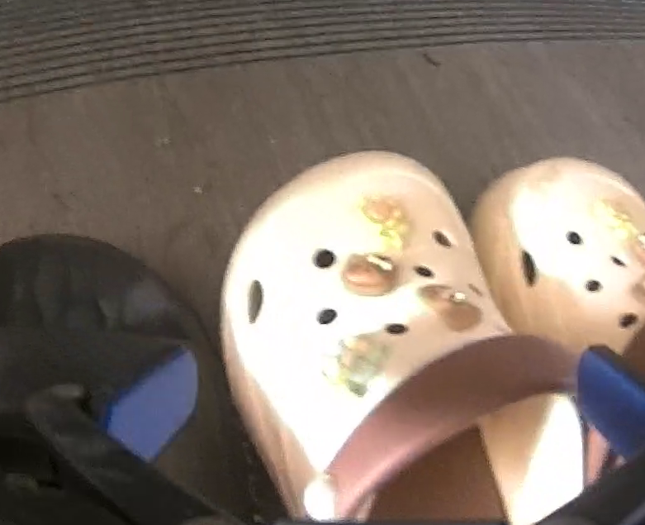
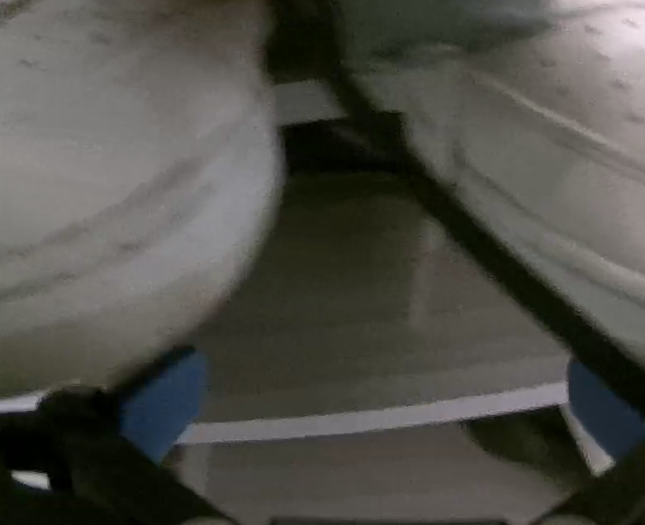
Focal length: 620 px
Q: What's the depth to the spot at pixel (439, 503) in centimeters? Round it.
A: 43 cm
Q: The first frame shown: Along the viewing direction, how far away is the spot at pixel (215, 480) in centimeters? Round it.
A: 24 cm
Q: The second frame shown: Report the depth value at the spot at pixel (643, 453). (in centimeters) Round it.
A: 8 cm
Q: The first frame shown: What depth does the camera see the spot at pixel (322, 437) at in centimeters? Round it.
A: 19 cm
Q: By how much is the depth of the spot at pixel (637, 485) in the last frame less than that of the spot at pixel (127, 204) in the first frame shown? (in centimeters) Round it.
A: 24 cm
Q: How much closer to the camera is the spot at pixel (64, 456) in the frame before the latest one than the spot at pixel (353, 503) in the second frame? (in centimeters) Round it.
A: 36 cm
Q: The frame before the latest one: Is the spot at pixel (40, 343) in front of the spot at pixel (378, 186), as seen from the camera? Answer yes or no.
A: yes
